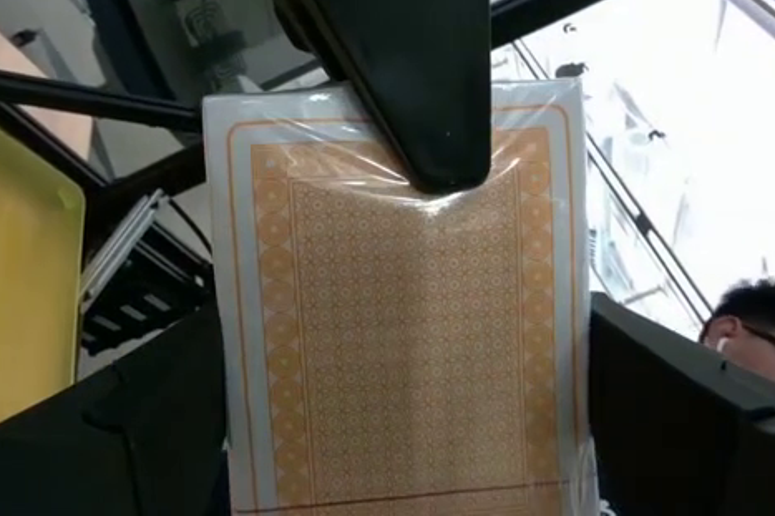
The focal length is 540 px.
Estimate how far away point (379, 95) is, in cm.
8.3
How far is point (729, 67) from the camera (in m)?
2.948
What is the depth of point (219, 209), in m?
0.086
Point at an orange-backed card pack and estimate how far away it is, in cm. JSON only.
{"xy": [412, 317], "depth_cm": 8.8}
